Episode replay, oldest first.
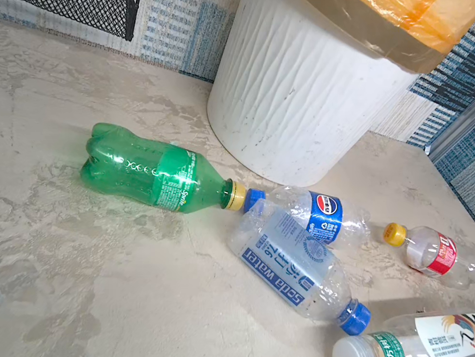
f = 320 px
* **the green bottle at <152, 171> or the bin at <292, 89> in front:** The green bottle.
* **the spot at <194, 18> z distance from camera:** 51.8 centimetres.
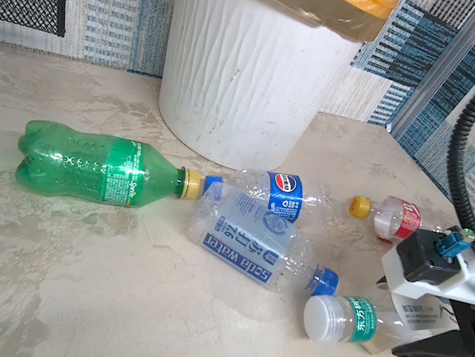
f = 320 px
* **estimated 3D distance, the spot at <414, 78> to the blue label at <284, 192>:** 62.0 centimetres.
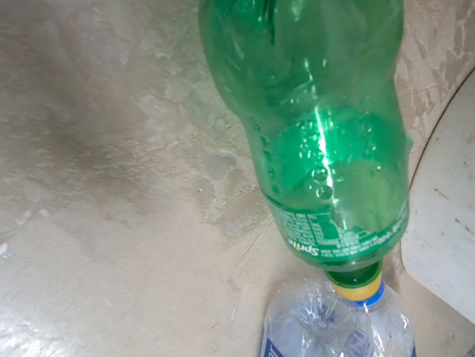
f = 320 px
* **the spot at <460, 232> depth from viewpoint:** 21.2 centimetres.
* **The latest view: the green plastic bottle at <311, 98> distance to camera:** 9.2 centimetres.
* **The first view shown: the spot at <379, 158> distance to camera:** 67.4 centimetres.
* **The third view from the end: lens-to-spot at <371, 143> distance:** 70.9 centimetres.
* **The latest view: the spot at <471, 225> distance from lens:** 20.6 centimetres.
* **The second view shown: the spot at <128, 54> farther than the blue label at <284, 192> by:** 16.9 centimetres.
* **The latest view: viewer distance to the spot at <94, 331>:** 14.2 centimetres.
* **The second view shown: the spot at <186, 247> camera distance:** 33.5 centimetres.
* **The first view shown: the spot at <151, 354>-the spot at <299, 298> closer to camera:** The spot at <151, 354>.
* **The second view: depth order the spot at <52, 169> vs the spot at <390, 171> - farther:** The spot at <390, 171>.
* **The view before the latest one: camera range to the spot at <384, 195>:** 58.6 centimetres.
